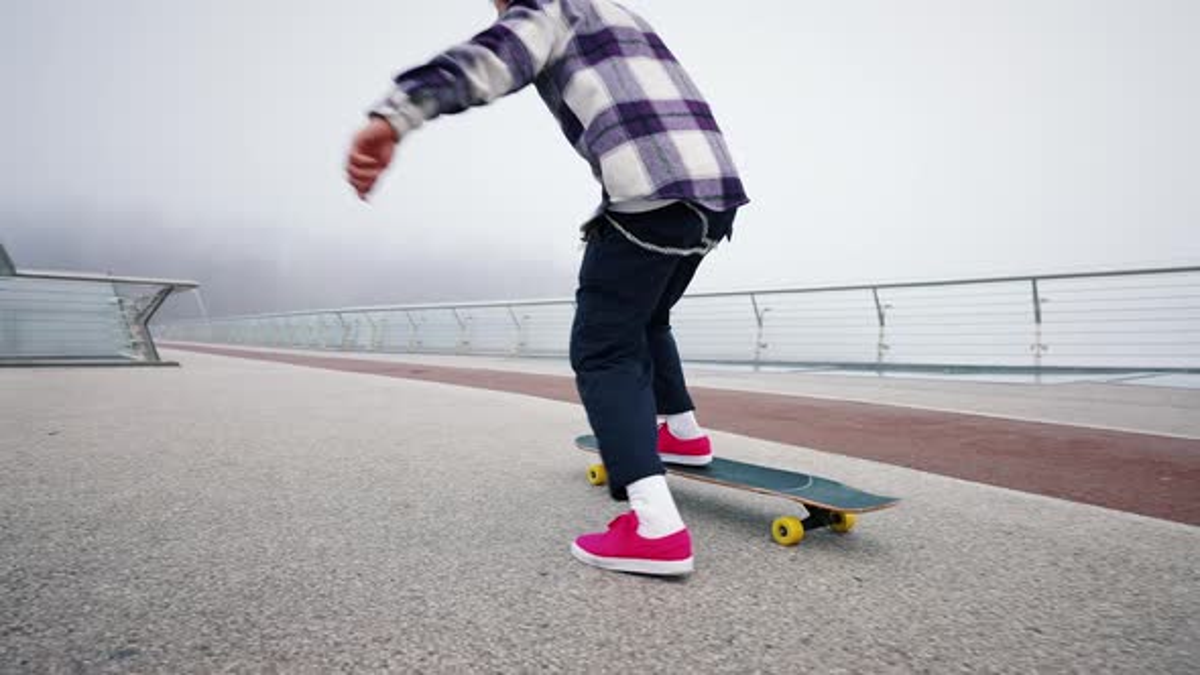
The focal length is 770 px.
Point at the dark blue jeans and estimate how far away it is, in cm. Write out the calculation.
Position in the image: (635, 330)
Endpoints: (613, 495), (651, 212)
Apparent size = √((651 − 613)² + (495 − 212)²) = 286 px
Actual size ≈ 71.7 cm
Distance = focal length × actual size ÷ apparent size = 770 × 71.7 ÷ 286 = 193.0 cm
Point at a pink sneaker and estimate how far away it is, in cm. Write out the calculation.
Position in the image: (635, 549)
Endpoints: (574, 543), (690, 556)
Apparent size = √((690 − 574)² + (556 − 543)²) = 117 px
Actual size ≈ 28.0 cm
Distance = focal length × actual size ÷ apparent size = 770 × 28.0 ÷ 117 = 184.3 cm
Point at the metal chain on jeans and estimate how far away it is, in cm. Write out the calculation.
Position in the image: (668, 249)
Endpoints: (609, 222), (718, 242)
Apparent size = √((718 − 609)² + (242 − 222)²) = 111 px
Actual size ≈ 29.7 cm
Distance = focal length × actual size ÷ apparent size = 770 × 29.7 ÷ 111 = 206.0 cm
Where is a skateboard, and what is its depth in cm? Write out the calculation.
Position in the image: (771, 480)
Endpoints: (576, 444), (893, 505)
Apparent size = √((893 − 576)² + (505 − 444)²) = 323 px
Actual size ≈ 89.6 cm
Distance = focal length × actual size ÷ apparent size = 770 × 89.6 ÷ 323 = 213.6 cm
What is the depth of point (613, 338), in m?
1.92
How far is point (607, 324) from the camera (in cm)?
191.1
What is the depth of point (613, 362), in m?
1.94
